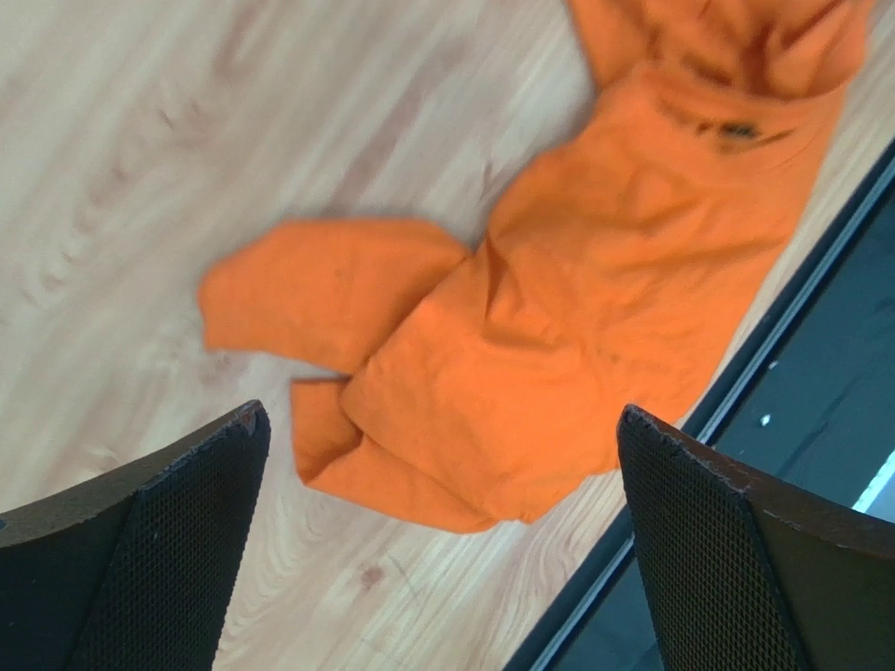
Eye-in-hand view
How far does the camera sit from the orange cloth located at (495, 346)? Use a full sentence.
The z-distance from the camera to the orange cloth is 33.0 centimetres.
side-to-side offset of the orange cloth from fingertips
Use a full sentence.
Compared with the fingertips, the orange cloth sits off to the side by 2.8 centimetres right.
